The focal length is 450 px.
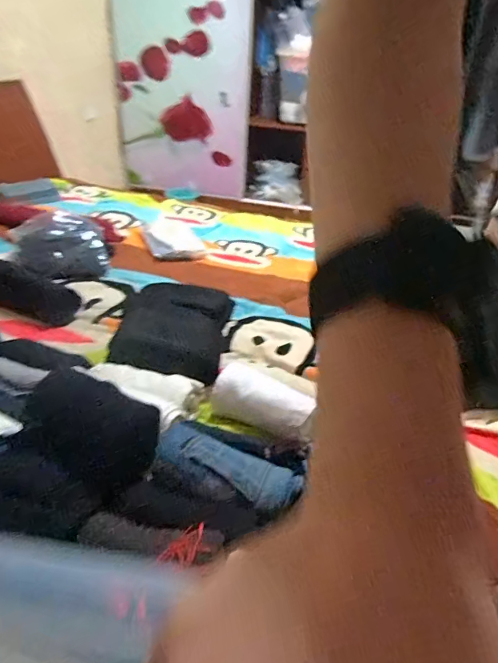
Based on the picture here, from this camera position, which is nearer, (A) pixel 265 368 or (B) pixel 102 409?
(B) pixel 102 409

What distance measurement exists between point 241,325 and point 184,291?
19.5 cm

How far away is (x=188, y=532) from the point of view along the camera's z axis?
588 millimetres

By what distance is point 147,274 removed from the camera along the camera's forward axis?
1383 mm

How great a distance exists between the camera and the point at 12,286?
1272 millimetres

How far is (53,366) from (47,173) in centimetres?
197.8

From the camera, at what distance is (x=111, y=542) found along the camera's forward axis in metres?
0.578

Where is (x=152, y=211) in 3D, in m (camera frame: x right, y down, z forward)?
(-0.406, -0.504, 1.877)

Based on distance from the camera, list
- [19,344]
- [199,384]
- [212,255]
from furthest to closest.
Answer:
[212,255] > [19,344] > [199,384]

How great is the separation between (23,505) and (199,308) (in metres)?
0.698

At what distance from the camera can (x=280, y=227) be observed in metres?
1.885

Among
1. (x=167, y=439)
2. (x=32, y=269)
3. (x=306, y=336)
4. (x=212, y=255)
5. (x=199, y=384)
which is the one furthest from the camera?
(x=212, y=255)

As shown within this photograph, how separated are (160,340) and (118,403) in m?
0.430

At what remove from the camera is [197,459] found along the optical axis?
2.349ft

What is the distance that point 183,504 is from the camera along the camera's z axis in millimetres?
676

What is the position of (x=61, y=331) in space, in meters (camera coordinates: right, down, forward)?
(-0.481, 0.001, 1.148)

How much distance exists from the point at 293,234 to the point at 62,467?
1.358m

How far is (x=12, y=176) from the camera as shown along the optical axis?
2.375m

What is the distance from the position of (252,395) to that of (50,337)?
0.553 meters

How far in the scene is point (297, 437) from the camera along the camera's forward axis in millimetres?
875

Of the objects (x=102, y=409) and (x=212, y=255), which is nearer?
(x=102, y=409)

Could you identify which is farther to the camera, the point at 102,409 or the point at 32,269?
the point at 32,269

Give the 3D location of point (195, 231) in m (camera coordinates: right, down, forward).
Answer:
(-0.212, -0.394, 1.761)
